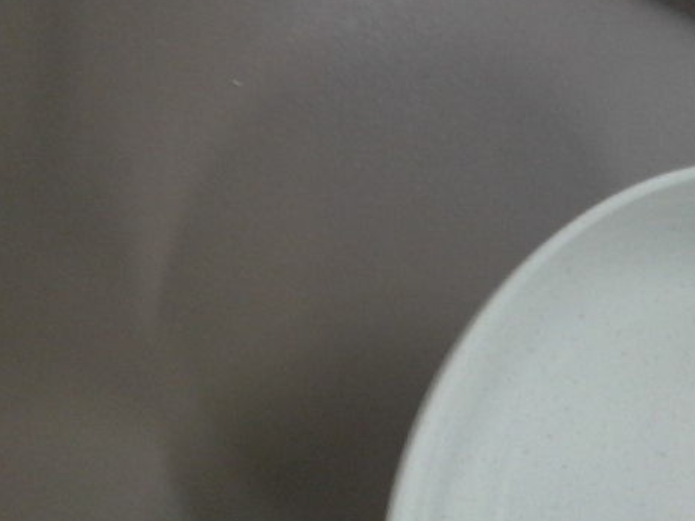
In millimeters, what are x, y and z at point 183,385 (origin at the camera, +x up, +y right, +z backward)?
(-38, -50, -212)

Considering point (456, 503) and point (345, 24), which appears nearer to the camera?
point (456, 503)

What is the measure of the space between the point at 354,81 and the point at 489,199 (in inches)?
2.64

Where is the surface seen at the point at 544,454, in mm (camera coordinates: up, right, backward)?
(-53, 54, -195)

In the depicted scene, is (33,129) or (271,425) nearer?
(33,129)

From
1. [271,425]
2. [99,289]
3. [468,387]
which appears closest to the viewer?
[468,387]

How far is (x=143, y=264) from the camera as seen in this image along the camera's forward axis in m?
0.206

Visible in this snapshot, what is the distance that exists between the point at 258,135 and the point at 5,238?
8.0cm

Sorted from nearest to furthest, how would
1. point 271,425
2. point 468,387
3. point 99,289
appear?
point 468,387, point 99,289, point 271,425

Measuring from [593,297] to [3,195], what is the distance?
0.165 m

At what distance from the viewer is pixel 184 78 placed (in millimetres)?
210

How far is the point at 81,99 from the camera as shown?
0.649 feet

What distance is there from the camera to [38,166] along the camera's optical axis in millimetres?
193

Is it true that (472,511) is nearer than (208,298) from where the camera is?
Yes

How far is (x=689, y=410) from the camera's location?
21.1 centimetres

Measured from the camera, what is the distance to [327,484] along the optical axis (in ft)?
0.762

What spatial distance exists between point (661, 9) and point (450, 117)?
120 mm

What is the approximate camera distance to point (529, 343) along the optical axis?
0.190 m

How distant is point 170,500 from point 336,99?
13.8 cm

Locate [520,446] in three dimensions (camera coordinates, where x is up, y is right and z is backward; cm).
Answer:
(-5.1, 4.7, -19.3)

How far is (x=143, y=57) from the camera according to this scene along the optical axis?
20.5 centimetres

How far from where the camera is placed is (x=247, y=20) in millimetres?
218

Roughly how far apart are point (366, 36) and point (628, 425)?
150 millimetres
